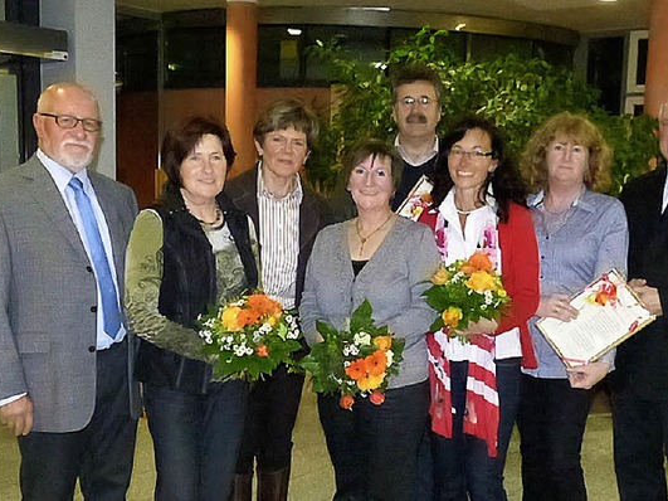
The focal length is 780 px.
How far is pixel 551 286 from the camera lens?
2.98 m

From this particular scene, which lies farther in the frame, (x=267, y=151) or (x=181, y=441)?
(x=267, y=151)

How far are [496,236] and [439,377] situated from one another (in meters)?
0.57

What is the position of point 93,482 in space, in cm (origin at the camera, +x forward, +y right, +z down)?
(289, -89, 86)

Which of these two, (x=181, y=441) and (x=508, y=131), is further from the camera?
(x=508, y=131)

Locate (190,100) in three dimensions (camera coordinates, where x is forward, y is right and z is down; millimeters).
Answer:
(12133, -2227, -2335)

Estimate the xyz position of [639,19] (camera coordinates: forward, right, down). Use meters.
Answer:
(11.33, 4.47, -3.37)

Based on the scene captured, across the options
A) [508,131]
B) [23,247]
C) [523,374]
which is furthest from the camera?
[508,131]

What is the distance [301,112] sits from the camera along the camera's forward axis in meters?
3.21

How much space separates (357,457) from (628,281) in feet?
4.19

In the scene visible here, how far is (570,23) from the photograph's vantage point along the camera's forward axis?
11.8m

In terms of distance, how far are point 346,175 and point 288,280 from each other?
0.49 meters

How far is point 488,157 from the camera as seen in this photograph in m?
2.95

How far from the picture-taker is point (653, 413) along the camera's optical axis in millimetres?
3092

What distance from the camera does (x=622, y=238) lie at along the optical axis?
9.61 ft

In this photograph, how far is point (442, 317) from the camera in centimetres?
267

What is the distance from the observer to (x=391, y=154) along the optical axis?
9.59 ft

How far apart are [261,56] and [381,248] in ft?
30.2

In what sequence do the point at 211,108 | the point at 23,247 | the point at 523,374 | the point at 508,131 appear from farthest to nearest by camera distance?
1. the point at 211,108
2. the point at 508,131
3. the point at 523,374
4. the point at 23,247

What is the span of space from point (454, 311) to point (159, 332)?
3.20ft

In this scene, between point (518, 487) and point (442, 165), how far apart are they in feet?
7.29

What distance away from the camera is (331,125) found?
16.8 ft
